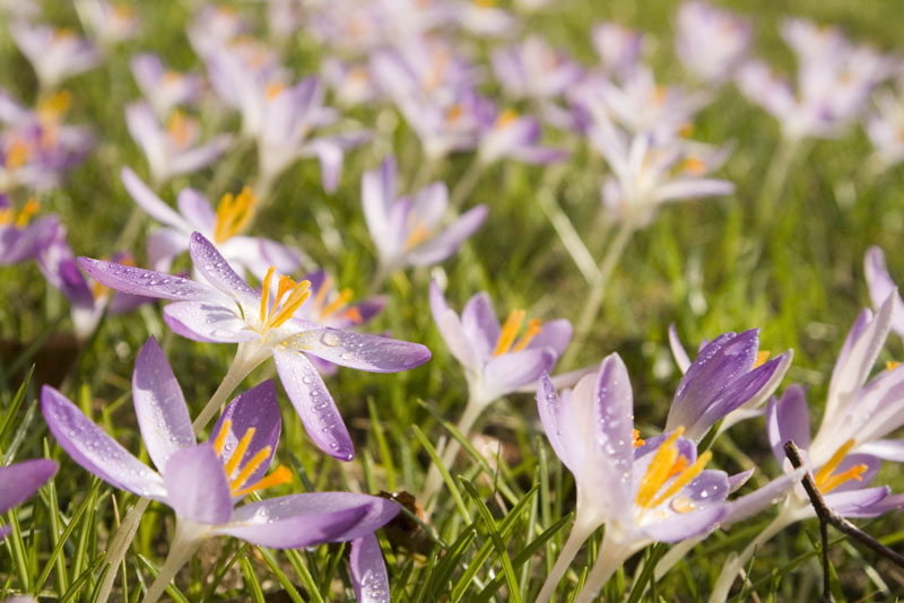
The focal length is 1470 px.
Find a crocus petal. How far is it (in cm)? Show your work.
Position in the image: (310, 520)
Endpoints: (217, 531), (398, 510)
Span in pixels = √((398 − 217)² + (531 − 510)²) = 182 px
Real span ≈ 3.2 cm
Distance = focal length × real span / span in pixels = 1470 × 3.2 / 182 = 25.8 cm
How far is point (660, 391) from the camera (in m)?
0.451
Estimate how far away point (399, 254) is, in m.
0.418
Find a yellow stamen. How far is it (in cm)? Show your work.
Position in the image: (659, 469)
Endpoints: (640, 505), (680, 427)
Span in pixels = √((680 − 640)² + (505 − 427)²) = 88 px
Real span ≈ 1.6 cm
Distance = focal length × real span / span in pixels = 1470 × 1.6 / 88 = 26.7 cm
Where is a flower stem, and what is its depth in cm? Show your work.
Position in the image: (598, 290)
Endpoints: (565, 367), (628, 221)
Span in pixels = √((628 − 565)² + (367 − 221)²) = 159 px
Real span ≈ 4.9 cm
Distance = focal length × real span / span in pixels = 1470 × 4.9 / 159 = 45.3 cm
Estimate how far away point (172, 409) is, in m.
0.270
